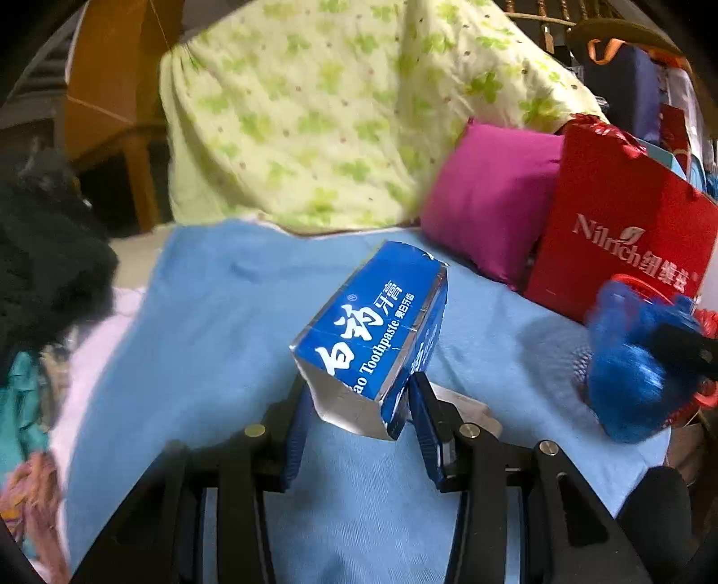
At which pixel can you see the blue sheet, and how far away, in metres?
(202,323), 0.397 metres

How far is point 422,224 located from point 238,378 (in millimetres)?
570

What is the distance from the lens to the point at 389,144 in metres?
0.824

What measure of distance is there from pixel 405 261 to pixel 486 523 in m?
0.119

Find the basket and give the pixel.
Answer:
[700,395]

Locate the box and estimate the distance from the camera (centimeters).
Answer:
(373, 332), 10.3 centimeters

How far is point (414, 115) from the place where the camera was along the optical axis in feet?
2.342

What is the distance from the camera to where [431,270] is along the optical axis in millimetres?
135

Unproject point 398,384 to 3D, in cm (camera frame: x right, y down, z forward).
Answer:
(1.5, 2.8, 9.7)

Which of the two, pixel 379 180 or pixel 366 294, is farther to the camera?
pixel 379 180

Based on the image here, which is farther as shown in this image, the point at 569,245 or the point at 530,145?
the point at 530,145

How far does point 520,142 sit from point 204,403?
718mm

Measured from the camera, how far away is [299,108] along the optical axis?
0.733 meters

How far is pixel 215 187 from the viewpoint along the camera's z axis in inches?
31.48

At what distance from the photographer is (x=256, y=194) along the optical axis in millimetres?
738

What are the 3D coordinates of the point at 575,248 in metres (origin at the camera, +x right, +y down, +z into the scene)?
(0.335, -0.090, 0.317)

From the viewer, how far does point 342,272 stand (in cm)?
51.4

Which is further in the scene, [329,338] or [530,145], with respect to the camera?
[530,145]

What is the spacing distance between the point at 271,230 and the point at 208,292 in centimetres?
23.9

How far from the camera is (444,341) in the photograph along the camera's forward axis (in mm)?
349
